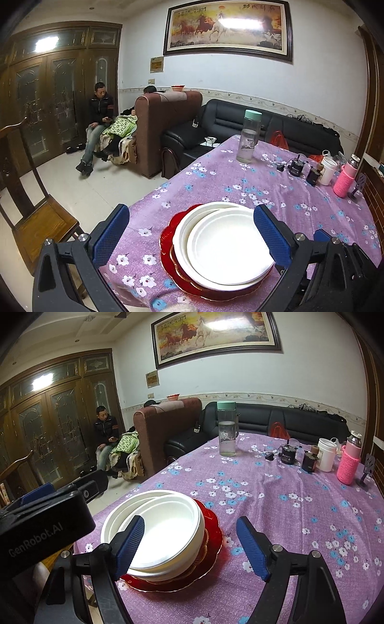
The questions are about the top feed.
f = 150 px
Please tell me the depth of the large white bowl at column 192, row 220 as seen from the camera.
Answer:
218 mm.
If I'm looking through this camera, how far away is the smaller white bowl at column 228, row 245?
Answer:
191 mm.
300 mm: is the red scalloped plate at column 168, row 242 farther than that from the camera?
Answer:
No.
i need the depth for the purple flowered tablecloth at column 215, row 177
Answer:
464 mm.
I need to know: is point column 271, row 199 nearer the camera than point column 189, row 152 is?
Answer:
Yes.
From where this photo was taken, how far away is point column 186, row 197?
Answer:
375 mm.
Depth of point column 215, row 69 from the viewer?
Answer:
1680 mm.
